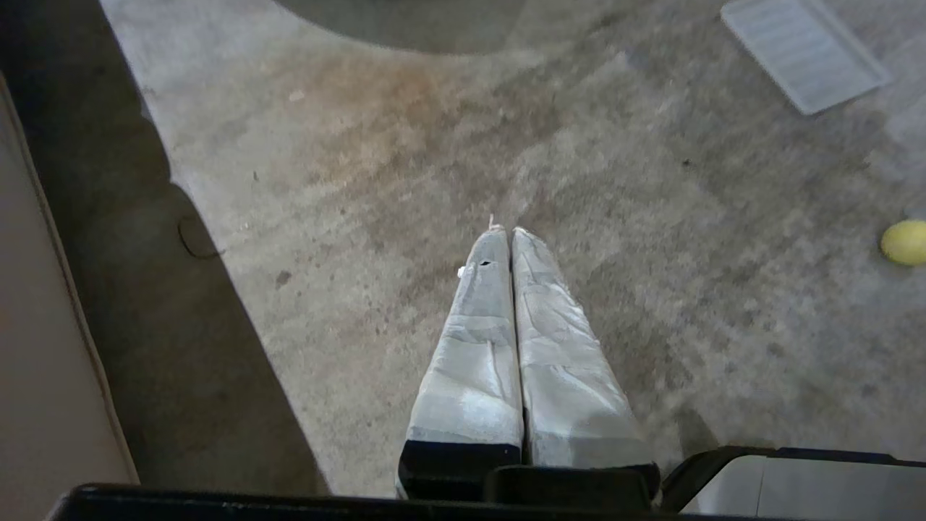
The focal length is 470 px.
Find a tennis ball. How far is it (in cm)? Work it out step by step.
Position in the image: (905, 236)
Endpoints: (903, 221), (903, 264)
Size in pixels = 264 − 221 = 43 px
True size ≈ 6.5 cm
Depth = focal length × true size / size in pixels = 470 × 6.5 / 43 = 71.0 cm
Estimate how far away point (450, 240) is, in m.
0.738
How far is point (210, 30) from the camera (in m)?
0.890
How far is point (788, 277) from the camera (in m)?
0.714
